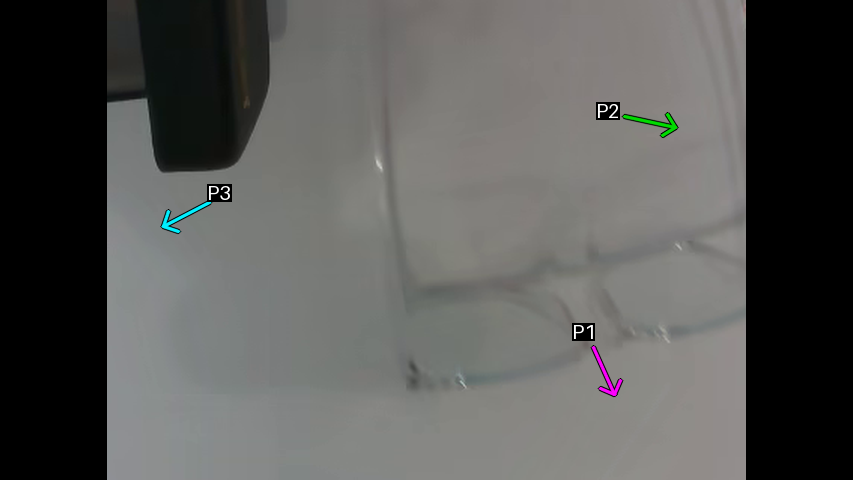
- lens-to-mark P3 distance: 11.8 inches.
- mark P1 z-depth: 15.2 inches.
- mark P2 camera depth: 13.7 inches.
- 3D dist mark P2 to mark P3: 7.5 inches.
